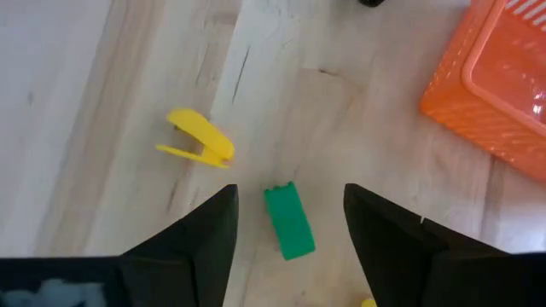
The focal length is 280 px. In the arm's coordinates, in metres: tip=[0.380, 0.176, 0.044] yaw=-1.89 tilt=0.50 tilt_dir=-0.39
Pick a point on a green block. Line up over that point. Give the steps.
Green block: pixel (288, 223)
Spot straight below the gripper: (289, 197)
Gap right in the picture ≈ 0.000 m
Gap up in the picture ≈ -0.014 m
Picture right, in the arm's axes = (cos(yaw), sin(yaw)) = (cos(-1.89), sin(-1.89)) = (-0.314, -0.949)
Picture up, in the arm's axes = (-sin(yaw), cos(yaw)) = (0.949, -0.314)
Move = gap right · picture right + gap up · picture up = 0.000 · (-0.314, -0.949) + (-0.014) · (0.949, -0.314) = (-0.013, 0.004) m
Goal = tip + move = (0.380, 0.176) + (-0.013, 0.004) = (0.367, 0.180) m
Distance to move = √((-0.013)² + 0.004²) = 0.014 m
Lined up to begin with (within 0.02 m)? 0.014 < 0.02, so yes
